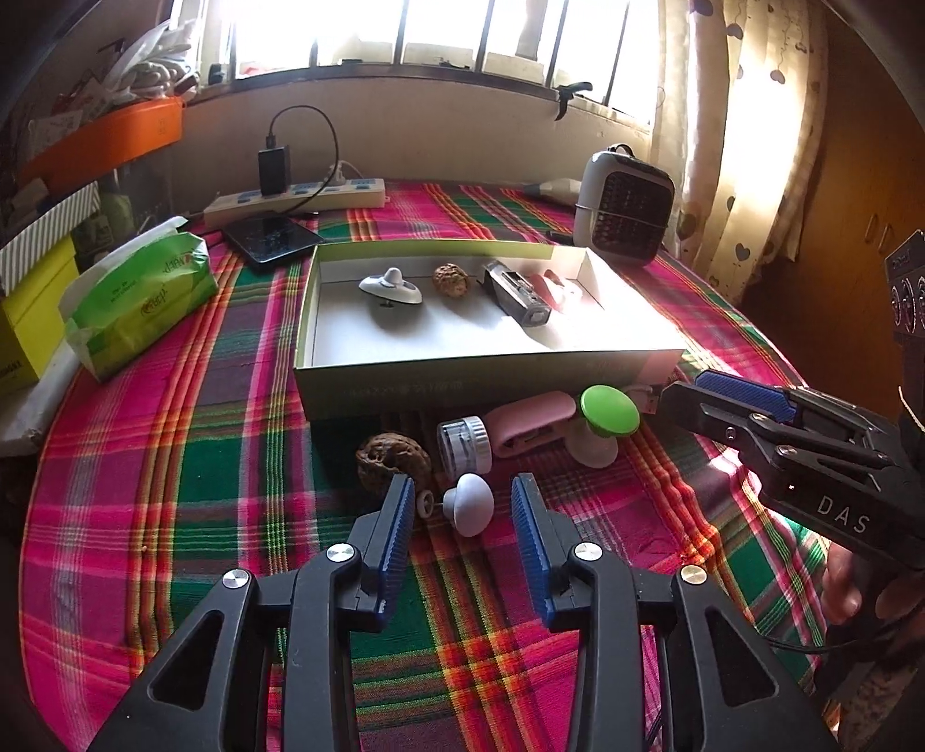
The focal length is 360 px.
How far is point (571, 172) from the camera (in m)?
0.599
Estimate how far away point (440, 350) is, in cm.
22.5
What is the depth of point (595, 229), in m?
0.350
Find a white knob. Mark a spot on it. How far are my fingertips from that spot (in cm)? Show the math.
Where the fingertips would meet: at (461, 486), depth ≈ 13.1 cm
White knob: at (470, 502), depth ≈ 13.3 cm
Forward = object depth − fingertip depth = 13.3 − 13.1 = 0.2 cm
Right of the fingertips ≈ 0.3 cm
Down from the fingertips ≈ 0.7 cm
Straight-line distance = √(forward² + right² + down²) = √(0.2² + 0.3² + 0.7²) = 0.8 cm
